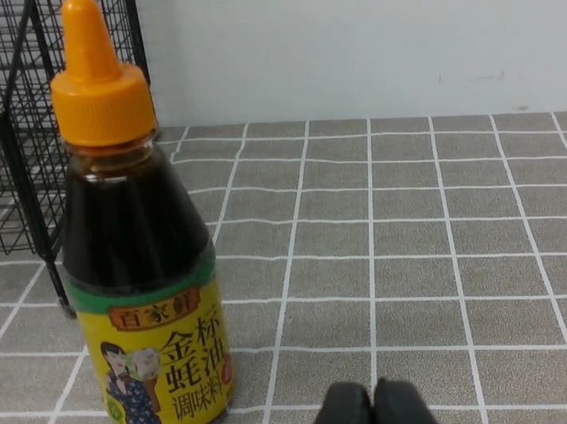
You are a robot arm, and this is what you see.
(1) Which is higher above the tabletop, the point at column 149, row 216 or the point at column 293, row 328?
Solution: the point at column 149, row 216
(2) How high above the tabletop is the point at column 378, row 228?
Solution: 0 mm
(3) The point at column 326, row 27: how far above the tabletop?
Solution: 77 mm
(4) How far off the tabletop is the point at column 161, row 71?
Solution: 45 mm
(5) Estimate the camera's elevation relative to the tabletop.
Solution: 250 mm
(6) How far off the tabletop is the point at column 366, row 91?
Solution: 23 mm
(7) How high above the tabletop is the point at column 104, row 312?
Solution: 79 mm
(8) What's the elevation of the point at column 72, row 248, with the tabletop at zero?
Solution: 102 mm
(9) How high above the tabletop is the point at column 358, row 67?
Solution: 44 mm
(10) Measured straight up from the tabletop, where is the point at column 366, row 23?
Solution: 79 mm
